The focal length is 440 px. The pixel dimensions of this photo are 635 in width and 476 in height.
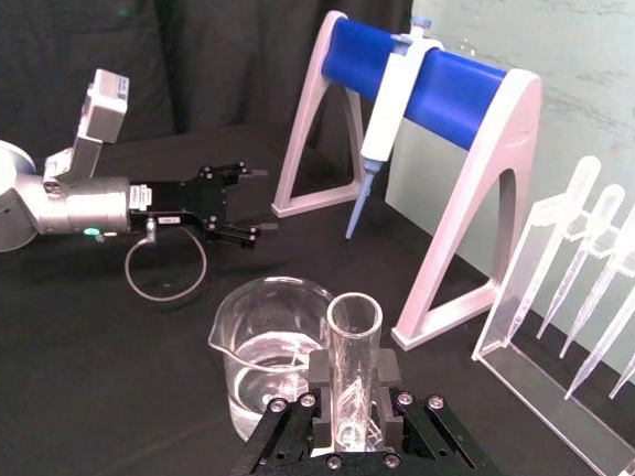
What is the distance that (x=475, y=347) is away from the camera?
451 mm

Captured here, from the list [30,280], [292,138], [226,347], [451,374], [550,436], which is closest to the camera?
[226,347]

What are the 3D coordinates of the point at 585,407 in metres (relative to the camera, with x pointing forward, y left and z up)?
(0.422, -0.262, -0.165)

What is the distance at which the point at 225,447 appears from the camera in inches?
14.48

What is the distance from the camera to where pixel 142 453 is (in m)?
0.36

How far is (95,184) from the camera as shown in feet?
1.39

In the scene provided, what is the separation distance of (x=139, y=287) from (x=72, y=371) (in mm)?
121

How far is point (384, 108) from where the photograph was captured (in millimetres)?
418

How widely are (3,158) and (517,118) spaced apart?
1.509 ft

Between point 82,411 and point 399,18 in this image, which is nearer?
point 82,411

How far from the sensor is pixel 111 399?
0.40 metres

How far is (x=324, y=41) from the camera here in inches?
20.97

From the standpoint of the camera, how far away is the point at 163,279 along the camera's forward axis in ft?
1.72

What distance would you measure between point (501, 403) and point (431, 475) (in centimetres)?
36.9

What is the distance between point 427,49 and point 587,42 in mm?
413

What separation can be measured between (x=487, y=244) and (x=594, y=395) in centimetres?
52.8

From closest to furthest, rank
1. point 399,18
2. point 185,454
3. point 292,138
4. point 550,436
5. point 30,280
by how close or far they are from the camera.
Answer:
1. point 185,454
2. point 550,436
3. point 30,280
4. point 292,138
5. point 399,18

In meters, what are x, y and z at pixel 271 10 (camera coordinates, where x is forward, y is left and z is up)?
(0.814, 0.087, 0.434)

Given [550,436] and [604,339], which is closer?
[604,339]

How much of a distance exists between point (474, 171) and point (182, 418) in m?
0.33

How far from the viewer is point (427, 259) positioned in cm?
42.0

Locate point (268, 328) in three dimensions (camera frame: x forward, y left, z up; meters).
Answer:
(0.389, 0.044, -0.081)

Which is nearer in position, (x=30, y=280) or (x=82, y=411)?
(x=82, y=411)
